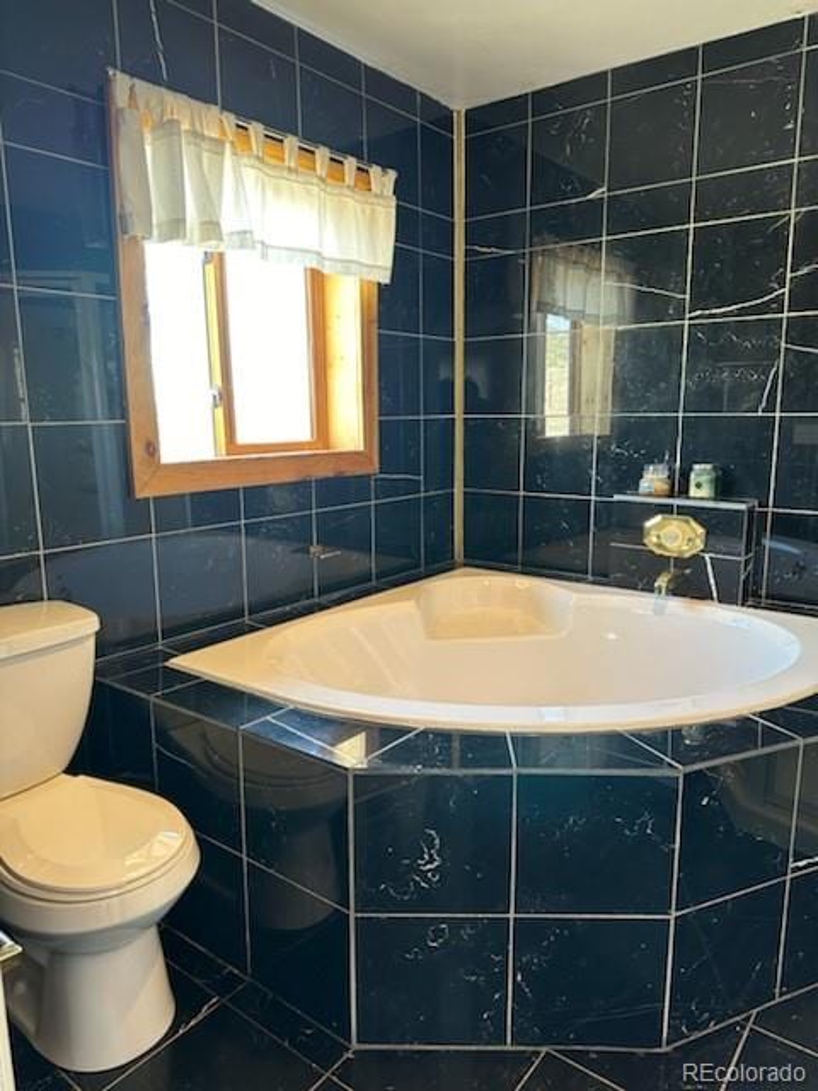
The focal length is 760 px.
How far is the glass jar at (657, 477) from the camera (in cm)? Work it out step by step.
Edges: (655, 463), (655, 496)
Actual span ≈ 11.9 cm
Span in the image = 496 - 463 = 33 px
Distance = focal length * actual span / span in the image = 760 * 11.9 / 33 = 274.1 cm
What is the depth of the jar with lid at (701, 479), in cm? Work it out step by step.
Edges: (703, 463), (703, 500)
Actual span ≈ 12.6 cm
Span in the image = 500 - 463 = 37 px
Distance = focal length * actual span / span in the image = 760 * 12.6 / 37 = 258.8 cm
